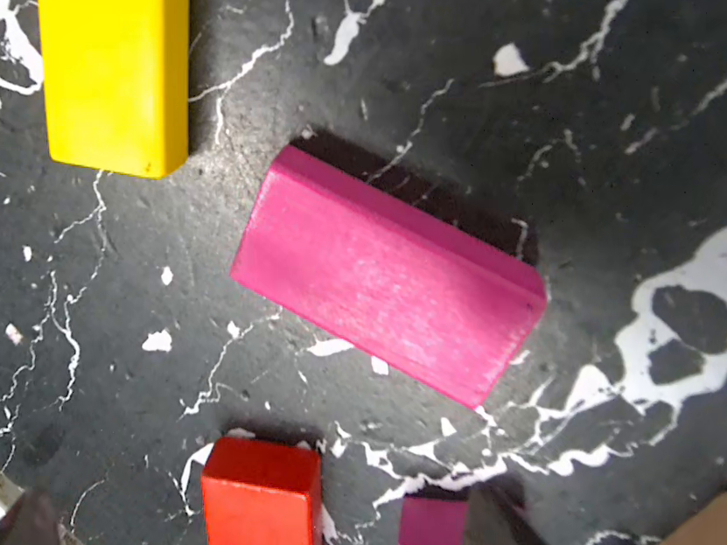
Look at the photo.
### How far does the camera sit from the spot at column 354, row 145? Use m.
The spot at column 354, row 145 sits about 0.128 metres away.

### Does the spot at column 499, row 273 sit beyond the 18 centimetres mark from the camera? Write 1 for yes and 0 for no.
0

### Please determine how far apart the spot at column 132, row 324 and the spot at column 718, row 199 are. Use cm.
About 13.7 centimetres, straight-line.

